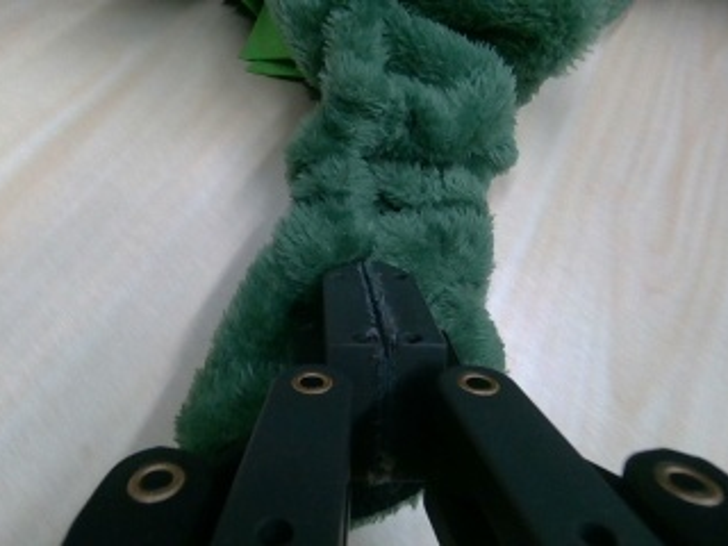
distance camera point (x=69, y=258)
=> About 10.6 centimetres.
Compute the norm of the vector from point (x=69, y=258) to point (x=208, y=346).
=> About 3.9 centimetres.
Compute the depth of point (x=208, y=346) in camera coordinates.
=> About 10.3 centimetres.
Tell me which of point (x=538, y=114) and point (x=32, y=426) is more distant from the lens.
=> Point (x=538, y=114).
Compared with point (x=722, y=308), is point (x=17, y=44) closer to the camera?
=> Yes.
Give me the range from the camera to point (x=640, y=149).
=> About 17.0 centimetres.
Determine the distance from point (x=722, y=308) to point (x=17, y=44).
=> About 21.0 centimetres.
